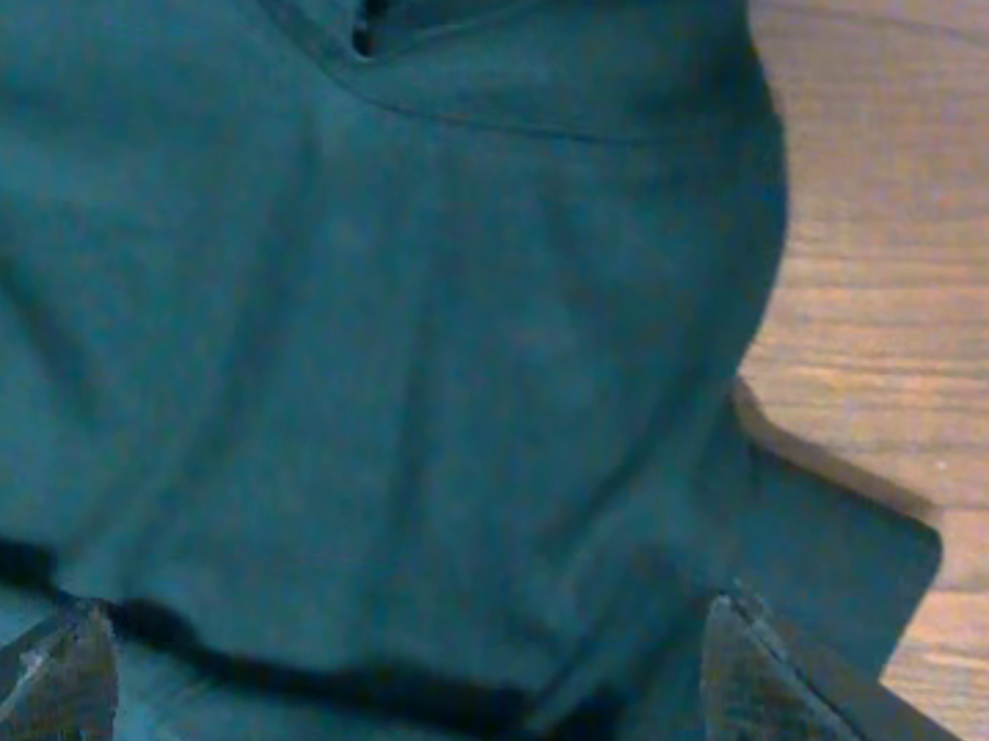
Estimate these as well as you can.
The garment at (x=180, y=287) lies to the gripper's left.
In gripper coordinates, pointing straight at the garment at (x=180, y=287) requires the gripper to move down.
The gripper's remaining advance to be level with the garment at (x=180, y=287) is 0.213 metres.
